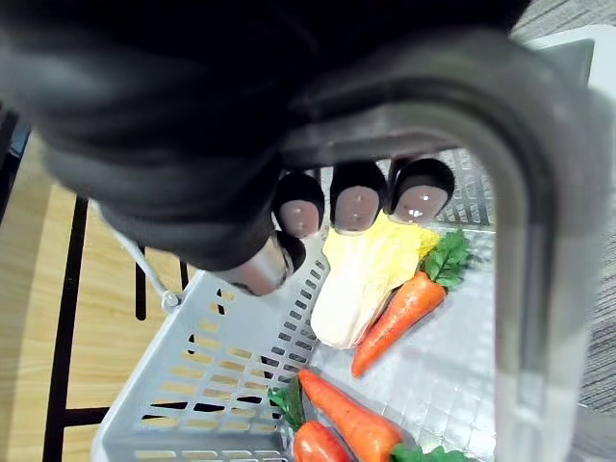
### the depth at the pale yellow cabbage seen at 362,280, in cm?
29.5 cm

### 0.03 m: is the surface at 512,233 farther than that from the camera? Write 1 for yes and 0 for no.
1

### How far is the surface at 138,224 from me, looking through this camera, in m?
0.064 m

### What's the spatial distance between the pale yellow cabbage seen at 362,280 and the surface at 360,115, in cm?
25.2 cm

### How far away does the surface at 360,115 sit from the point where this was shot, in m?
0.056 m

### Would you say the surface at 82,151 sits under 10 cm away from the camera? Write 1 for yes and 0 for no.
1

